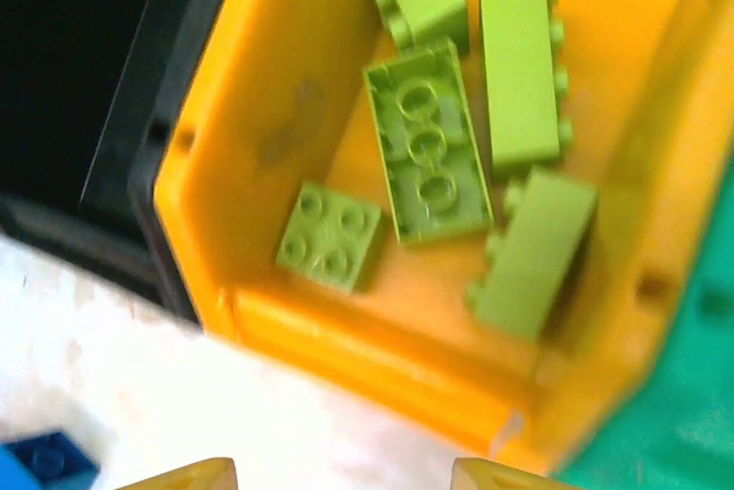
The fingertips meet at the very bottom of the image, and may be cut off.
For the blue lego @ (28, 478) versus the lime green brick @ (550, 209), the item nearer the tool tip is the lime green brick.
Measured against the claw, the orange bin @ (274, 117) lies left.
Looking down the gripper's axis, the fingertips are behind the orange bin by 86 millimetres.
